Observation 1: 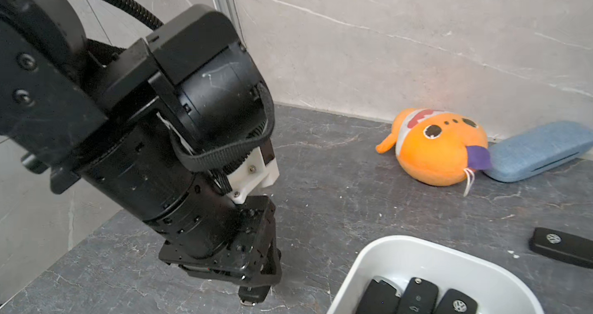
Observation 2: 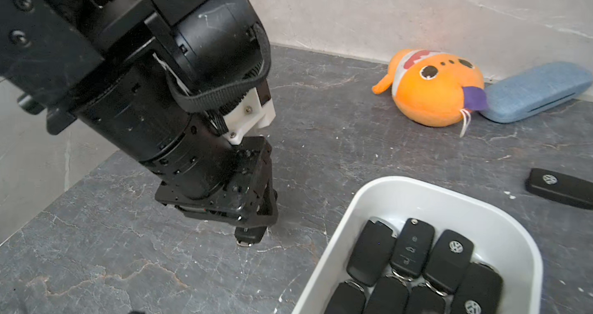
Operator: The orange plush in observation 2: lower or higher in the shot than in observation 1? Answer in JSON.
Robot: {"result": "higher"}
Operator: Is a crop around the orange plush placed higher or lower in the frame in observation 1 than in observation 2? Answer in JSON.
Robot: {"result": "lower"}
